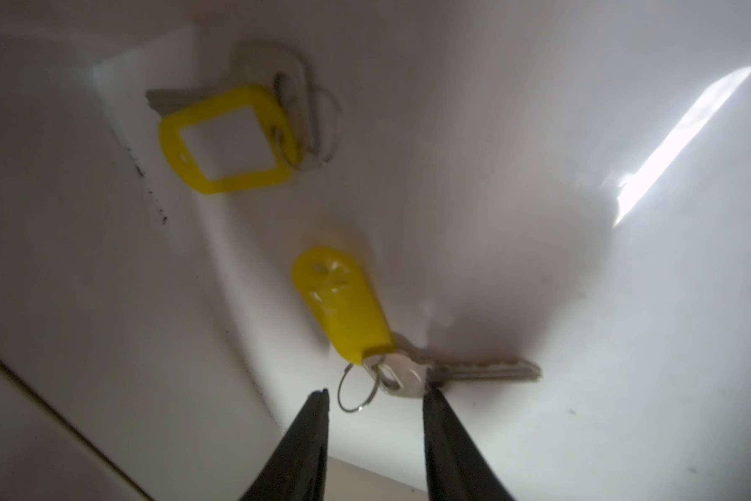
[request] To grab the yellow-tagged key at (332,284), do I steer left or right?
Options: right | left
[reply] left
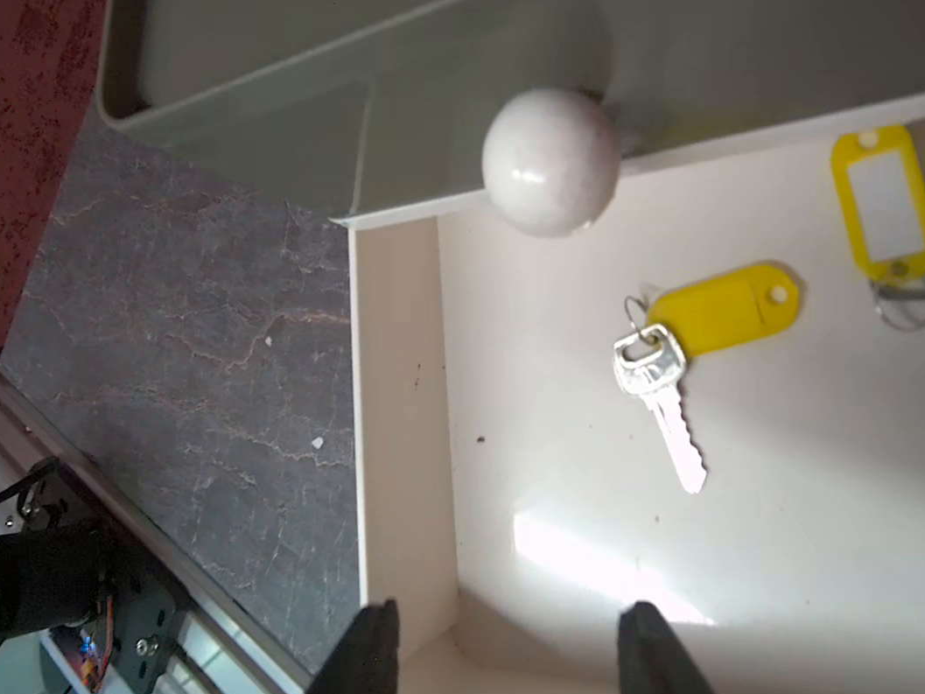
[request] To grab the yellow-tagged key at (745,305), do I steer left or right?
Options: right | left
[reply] right
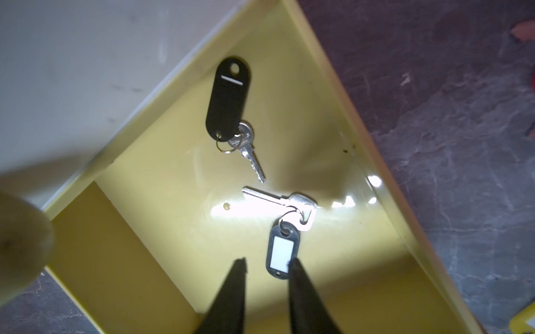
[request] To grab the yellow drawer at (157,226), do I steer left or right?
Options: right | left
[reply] left
